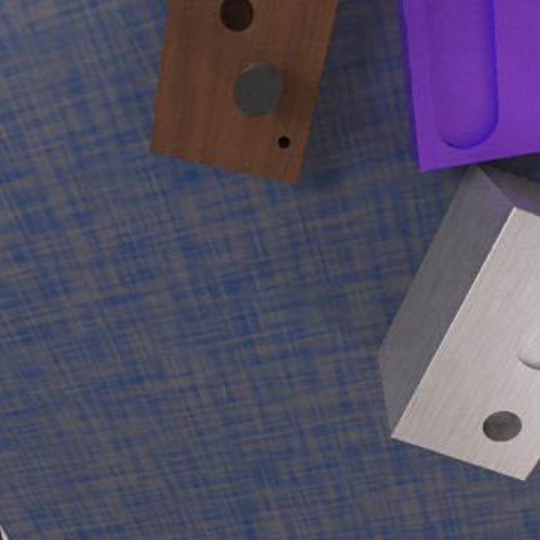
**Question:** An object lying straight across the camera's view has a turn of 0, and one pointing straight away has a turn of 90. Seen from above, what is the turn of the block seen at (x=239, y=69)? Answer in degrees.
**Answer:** 78

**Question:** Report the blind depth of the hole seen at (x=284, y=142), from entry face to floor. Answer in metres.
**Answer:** 0.012

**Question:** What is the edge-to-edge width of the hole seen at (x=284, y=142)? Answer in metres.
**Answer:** 0.006

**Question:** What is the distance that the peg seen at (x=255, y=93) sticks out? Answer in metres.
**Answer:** 0.032

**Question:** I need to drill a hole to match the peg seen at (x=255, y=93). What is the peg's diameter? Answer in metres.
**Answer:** 0.020

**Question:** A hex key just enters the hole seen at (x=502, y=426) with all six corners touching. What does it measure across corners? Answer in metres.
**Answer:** 0.018

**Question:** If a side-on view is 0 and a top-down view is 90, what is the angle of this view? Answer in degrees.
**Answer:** 66

